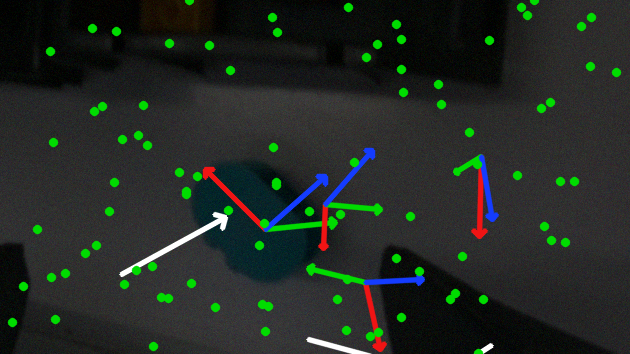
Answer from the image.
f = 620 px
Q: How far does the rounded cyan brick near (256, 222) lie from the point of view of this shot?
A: approximately 28.3 cm
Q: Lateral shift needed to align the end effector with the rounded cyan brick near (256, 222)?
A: right by 1.9 cm
